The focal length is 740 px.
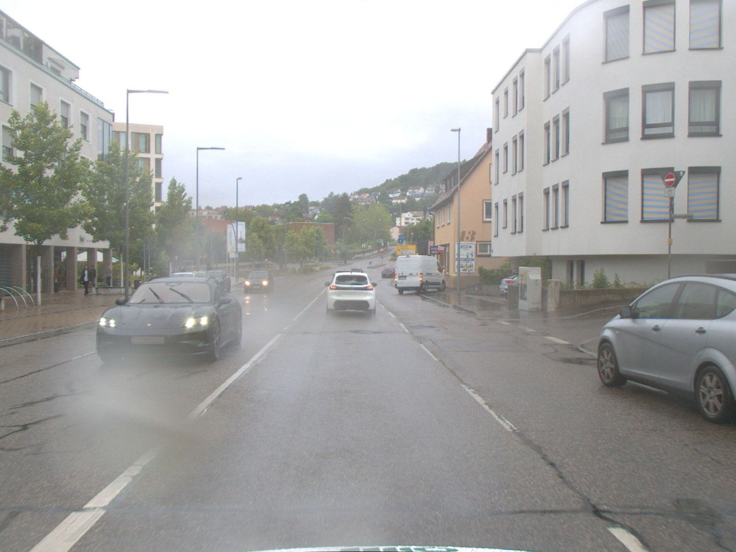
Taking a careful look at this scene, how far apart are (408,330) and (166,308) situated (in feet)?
26.6

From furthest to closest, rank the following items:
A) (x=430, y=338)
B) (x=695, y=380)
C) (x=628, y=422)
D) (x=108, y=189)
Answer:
(x=108, y=189) → (x=430, y=338) → (x=695, y=380) → (x=628, y=422)

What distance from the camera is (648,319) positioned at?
9680 mm

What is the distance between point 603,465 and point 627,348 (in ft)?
15.0

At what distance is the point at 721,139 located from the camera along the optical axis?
25.6 metres

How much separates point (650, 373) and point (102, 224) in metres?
42.3

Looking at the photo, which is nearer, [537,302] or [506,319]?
[506,319]

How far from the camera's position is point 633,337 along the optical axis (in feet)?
32.9

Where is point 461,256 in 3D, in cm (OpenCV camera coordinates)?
(722, -141, 5758)

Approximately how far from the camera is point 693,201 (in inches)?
1018

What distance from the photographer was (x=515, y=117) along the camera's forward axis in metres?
36.9

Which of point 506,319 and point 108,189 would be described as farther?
point 108,189

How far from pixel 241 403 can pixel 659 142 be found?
2184 centimetres

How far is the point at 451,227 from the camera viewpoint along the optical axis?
59.0 meters

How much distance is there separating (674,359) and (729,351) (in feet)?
3.69

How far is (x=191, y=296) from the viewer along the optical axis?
1266cm

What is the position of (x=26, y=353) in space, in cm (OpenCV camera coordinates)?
(-669, 144, 1450)

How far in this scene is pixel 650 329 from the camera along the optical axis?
9524 mm

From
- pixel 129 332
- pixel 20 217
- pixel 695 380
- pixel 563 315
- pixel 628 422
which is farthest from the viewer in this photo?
pixel 20 217

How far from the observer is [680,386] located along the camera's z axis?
8.80 meters

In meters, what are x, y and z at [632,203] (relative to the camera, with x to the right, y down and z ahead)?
(9.43, -2.49, 26.59)

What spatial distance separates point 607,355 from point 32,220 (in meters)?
30.2

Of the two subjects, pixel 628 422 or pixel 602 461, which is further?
pixel 628 422
